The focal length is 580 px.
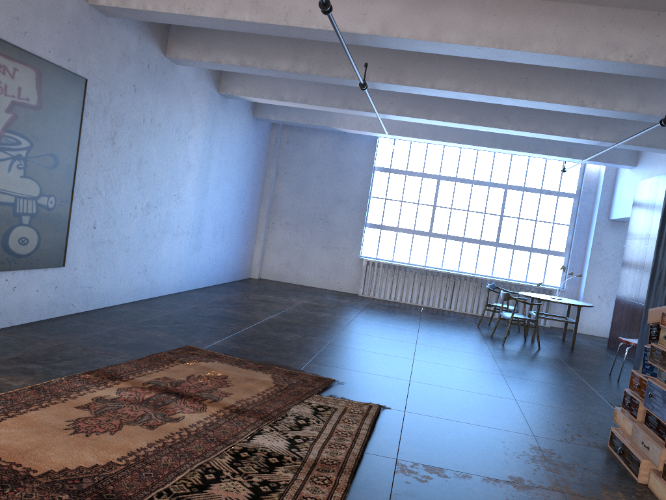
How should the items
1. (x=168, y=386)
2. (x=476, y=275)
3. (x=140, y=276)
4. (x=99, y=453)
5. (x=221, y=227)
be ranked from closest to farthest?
(x=99, y=453) < (x=168, y=386) < (x=140, y=276) < (x=221, y=227) < (x=476, y=275)

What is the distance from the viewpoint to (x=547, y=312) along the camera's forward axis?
1288cm

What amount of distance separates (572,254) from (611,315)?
1528 mm

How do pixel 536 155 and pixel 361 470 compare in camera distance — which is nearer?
pixel 361 470

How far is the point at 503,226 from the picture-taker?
1305 cm

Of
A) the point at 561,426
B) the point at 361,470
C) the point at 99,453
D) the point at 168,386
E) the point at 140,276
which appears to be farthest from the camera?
the point at 140,276

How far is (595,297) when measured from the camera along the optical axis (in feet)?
40.5

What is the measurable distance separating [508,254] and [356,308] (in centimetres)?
418

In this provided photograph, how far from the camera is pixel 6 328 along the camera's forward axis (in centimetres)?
574

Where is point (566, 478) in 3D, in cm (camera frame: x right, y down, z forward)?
(146, 150, 402)

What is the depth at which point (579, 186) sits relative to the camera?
12794 mm

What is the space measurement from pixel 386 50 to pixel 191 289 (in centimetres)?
533

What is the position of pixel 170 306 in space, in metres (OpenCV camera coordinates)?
(-2.70, 0.63, 8.29)

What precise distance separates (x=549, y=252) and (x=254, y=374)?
9328 mm

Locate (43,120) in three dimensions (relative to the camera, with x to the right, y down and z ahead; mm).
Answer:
(-3178, -1432, 5821)

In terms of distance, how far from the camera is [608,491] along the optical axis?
390 centimetres

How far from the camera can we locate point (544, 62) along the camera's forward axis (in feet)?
19.4

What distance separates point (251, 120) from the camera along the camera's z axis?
1187cm

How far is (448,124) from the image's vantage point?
9.72 m

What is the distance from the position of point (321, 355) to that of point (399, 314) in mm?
4622

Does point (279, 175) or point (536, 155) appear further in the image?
point (279, 175)

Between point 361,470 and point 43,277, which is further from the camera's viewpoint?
point 43,277

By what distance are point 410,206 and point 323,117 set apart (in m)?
2.98
